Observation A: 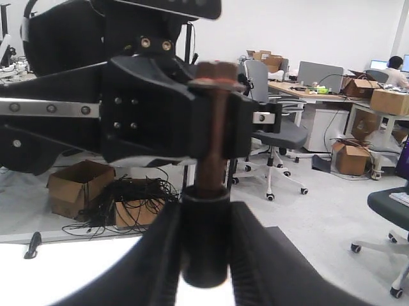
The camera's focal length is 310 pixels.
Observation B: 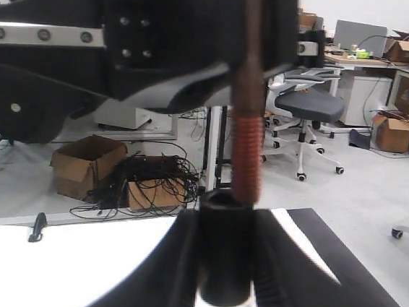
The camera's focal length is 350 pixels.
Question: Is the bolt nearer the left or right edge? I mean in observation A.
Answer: Left

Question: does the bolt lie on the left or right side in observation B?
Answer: Left

